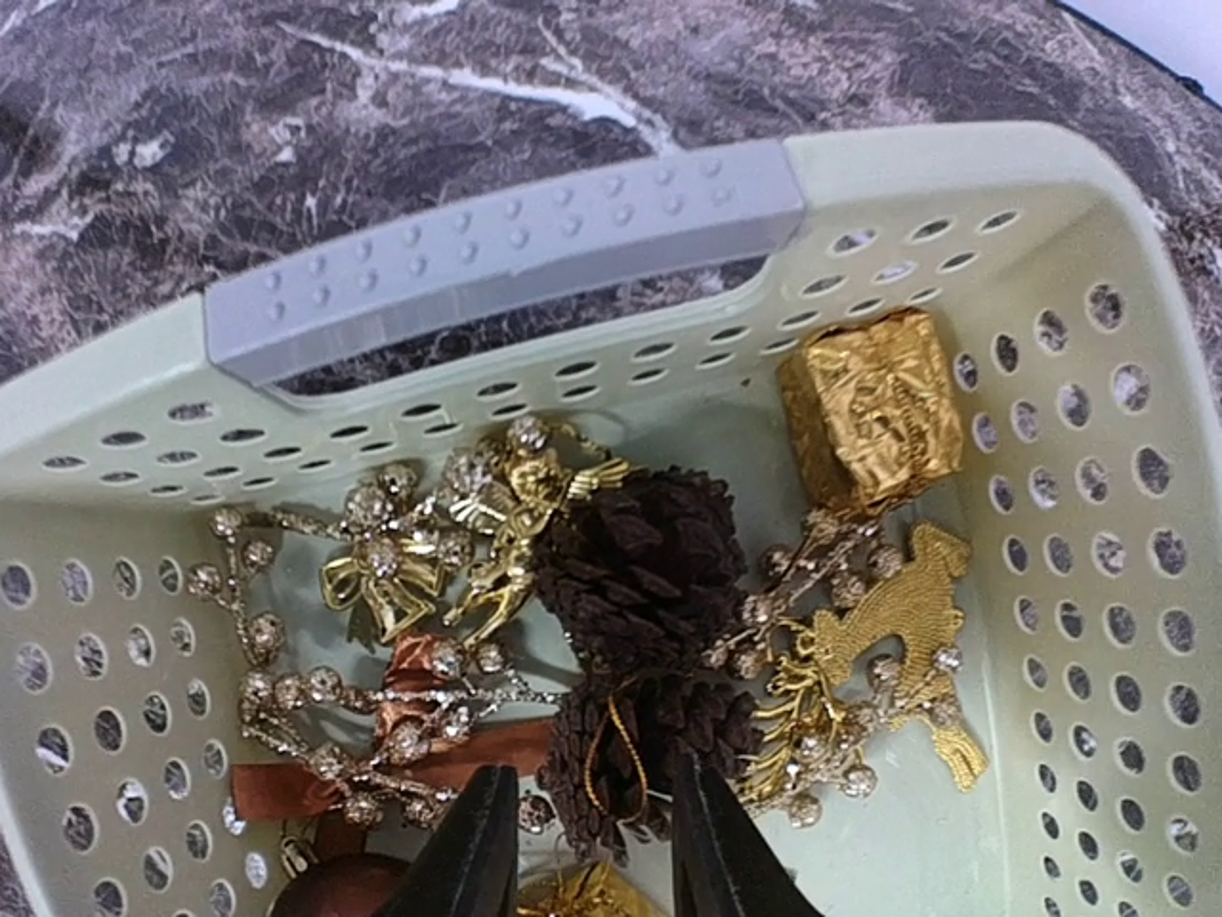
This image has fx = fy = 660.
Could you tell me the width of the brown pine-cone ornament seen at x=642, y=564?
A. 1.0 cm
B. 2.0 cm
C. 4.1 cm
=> C
